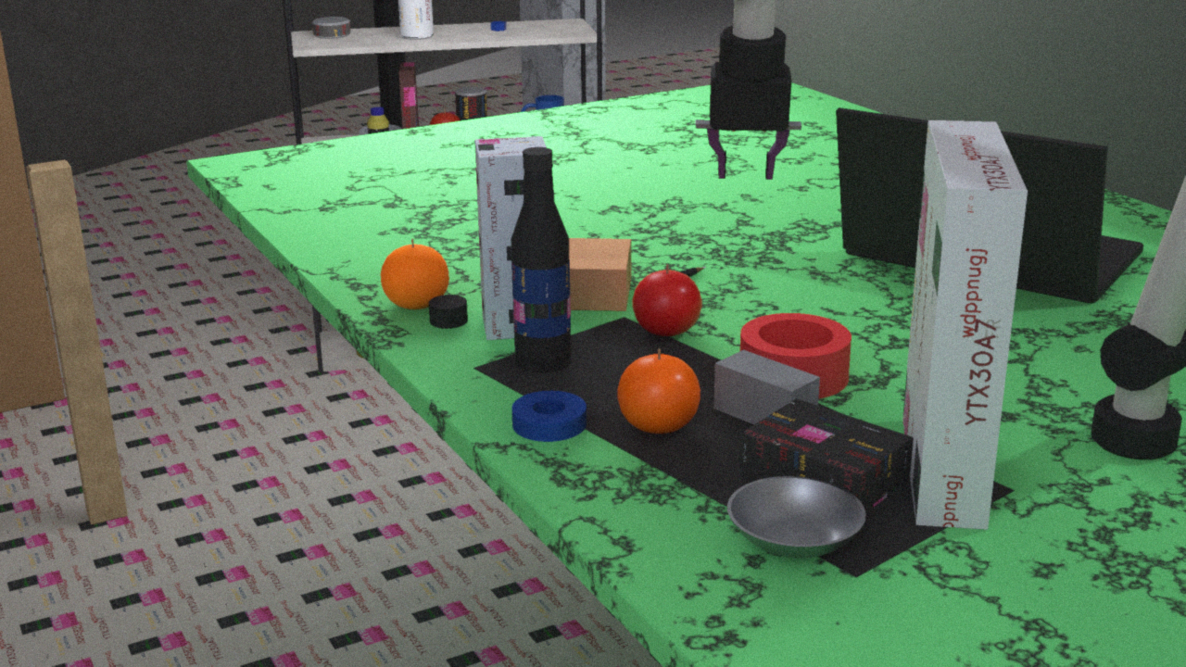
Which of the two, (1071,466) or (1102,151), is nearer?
(1071,466)

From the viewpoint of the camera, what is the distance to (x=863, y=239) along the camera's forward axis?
176.7 cm

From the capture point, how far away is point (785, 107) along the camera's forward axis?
5.090ft

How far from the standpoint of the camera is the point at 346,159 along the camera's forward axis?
221.0 centimetres

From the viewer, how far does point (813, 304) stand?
64.70 inches

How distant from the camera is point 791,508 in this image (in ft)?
3.94

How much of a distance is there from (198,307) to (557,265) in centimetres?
255.0

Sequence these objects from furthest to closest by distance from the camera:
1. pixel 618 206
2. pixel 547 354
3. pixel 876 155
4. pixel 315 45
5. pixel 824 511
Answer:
pixel 315 45 → pixel 618 206 → pixel 876 155 → pixel 547 354 → pixel 824 511

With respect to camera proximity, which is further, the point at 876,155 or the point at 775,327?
the point at 876,155

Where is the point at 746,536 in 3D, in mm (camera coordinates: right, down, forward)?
(123, 164, 1134)

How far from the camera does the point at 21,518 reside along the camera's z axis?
277.2 centimetres

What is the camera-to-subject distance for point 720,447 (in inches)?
51.94

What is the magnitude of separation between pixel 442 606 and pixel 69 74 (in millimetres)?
3075

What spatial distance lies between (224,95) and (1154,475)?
15.224ft

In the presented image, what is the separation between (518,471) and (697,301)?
350 mm

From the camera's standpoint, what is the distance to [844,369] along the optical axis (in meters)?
1.42

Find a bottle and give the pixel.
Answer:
(540, 271)

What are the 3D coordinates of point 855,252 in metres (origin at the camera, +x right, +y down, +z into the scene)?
(0.333, -0.103, 1.786)
